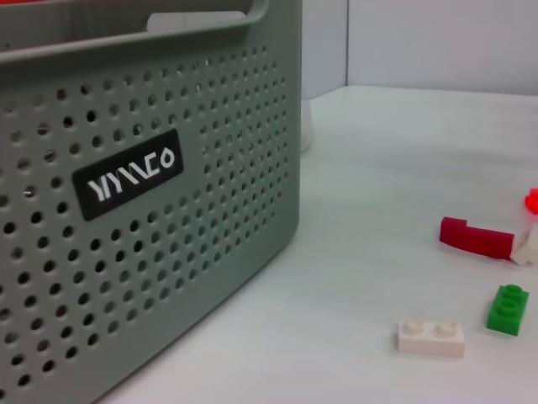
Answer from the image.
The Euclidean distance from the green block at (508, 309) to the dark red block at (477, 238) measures 8.5 centimetres.
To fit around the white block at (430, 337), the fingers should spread 1.8 centimetres.
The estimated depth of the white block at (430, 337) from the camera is 25.9 centimetres.
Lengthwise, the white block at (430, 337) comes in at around 3.2 centimetres.
